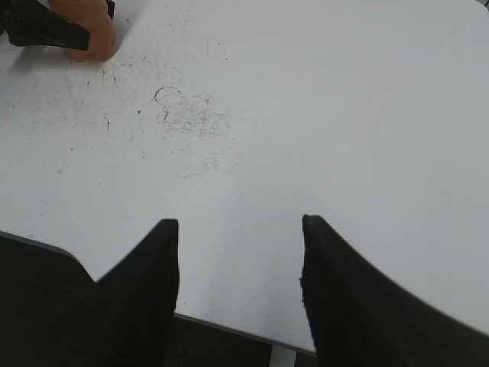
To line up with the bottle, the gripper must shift left.
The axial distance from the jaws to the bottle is thirty-one centimetres.
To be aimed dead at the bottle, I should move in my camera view up.
